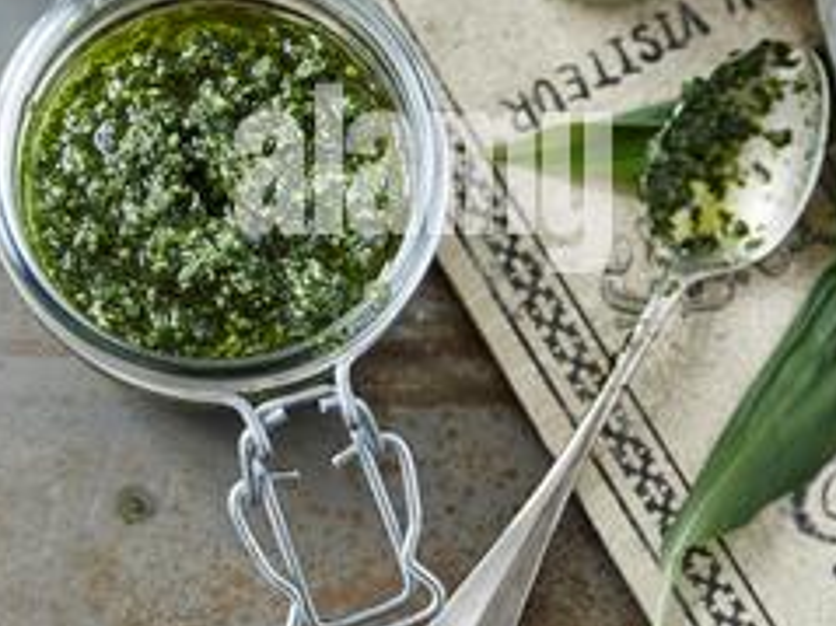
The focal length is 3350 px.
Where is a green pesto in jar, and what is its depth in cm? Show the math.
Position in the image: (215, 180)
Endpoints: (22, 169), (404, 194)
Span in the image = sqrt((404 - 22)**2 + (194 - 169)**2) = 383 px
Real span ~ 7.0 cm
Distance from the camera = focal length * real span / span in the image = 3350 * 7.0 / 383 = 61.2 cm
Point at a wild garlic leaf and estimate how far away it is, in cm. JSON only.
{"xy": [757, 477], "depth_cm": 62.7}
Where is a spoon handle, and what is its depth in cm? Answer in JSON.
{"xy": [508, 568], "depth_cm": 62.8}
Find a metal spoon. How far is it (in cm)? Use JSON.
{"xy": [519, 550], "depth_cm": 62.8}
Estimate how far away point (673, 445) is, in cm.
64.0
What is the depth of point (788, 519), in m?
0.637
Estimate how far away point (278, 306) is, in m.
0.613
